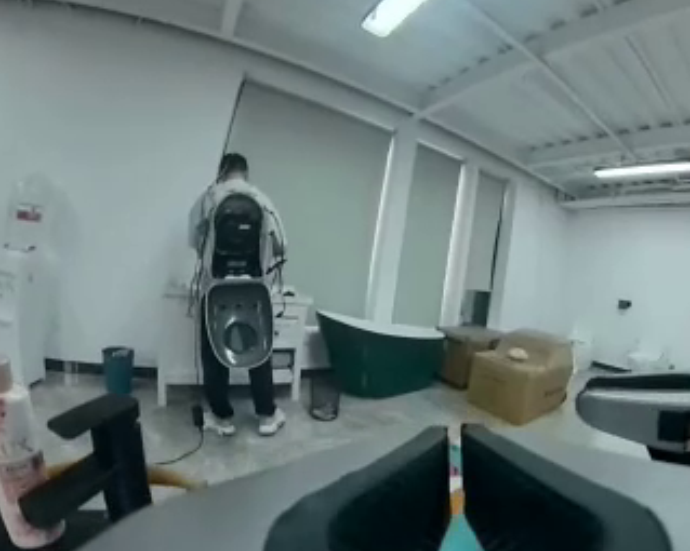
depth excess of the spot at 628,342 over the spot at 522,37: 1.53 meters
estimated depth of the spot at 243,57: 2.52 meters
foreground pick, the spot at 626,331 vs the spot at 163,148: the spot at 163,148
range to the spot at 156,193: 2.46 meters
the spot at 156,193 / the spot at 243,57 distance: 1.31 meters
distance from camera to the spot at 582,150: 2.72 meters
